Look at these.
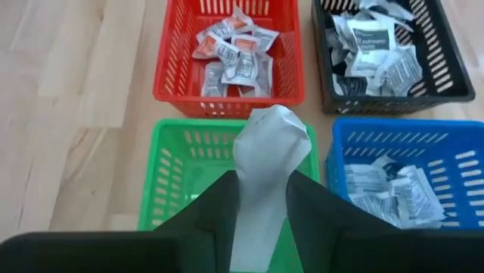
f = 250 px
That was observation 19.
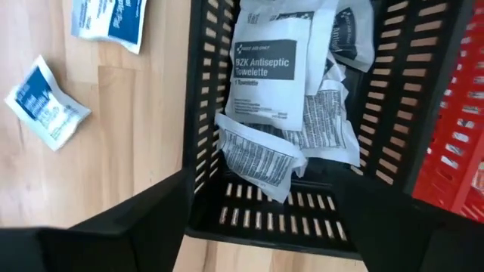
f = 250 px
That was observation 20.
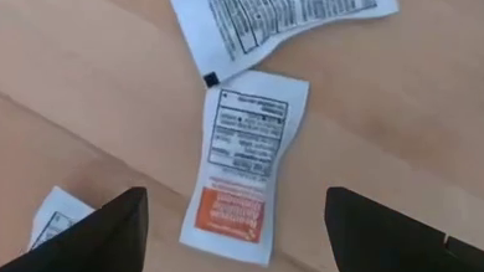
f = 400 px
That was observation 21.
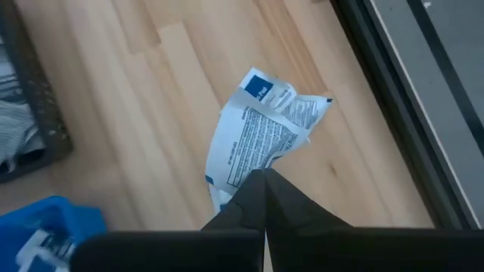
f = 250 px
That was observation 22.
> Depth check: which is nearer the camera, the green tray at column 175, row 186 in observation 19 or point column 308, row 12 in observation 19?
green tray at column 175, row 186 in observation 19
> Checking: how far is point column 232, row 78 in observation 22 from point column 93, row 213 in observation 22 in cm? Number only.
14.1
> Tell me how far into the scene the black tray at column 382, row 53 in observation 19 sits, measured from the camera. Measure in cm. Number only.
22.2
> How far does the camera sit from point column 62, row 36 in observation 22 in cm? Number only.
19.2
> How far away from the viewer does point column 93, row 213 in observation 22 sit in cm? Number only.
16.5
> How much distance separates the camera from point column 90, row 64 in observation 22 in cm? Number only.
19.2
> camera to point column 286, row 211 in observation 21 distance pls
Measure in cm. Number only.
14.1
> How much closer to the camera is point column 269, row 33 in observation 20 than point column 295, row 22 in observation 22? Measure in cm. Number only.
8.5
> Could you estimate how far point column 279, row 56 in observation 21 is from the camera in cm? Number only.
13.4
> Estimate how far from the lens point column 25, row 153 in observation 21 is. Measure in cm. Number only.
14.0
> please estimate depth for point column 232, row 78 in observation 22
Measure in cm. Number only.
20.3
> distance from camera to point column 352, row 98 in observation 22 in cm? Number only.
21.5
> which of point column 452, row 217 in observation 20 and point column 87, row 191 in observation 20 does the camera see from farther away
point column 87, row 191 in observation 20
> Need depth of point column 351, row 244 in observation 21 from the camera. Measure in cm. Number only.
9.5
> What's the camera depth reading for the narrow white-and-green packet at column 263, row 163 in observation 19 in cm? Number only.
10.9
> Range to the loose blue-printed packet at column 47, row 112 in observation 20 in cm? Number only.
17.0
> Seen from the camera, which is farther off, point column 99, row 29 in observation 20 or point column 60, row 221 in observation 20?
point column 60, row 221 in observation 20
